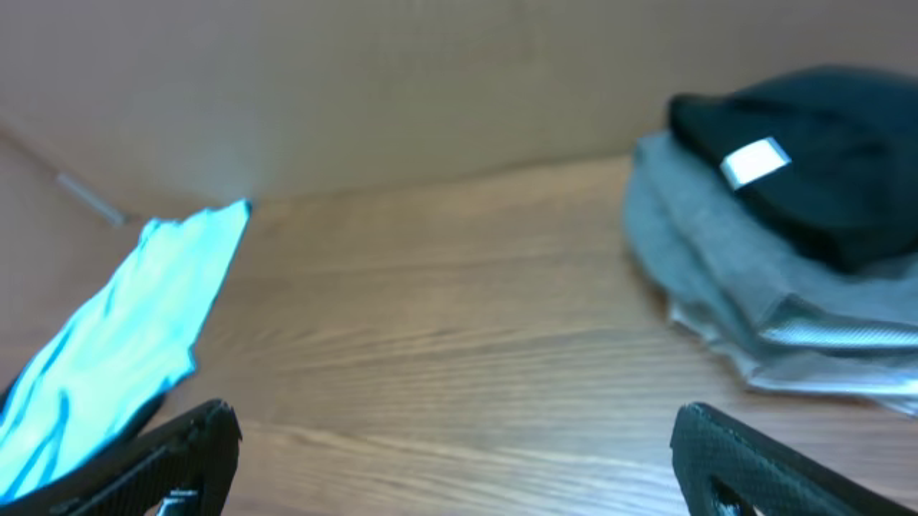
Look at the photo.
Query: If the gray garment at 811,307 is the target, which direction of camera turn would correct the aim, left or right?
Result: right
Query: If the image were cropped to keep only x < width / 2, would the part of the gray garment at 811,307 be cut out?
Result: yes
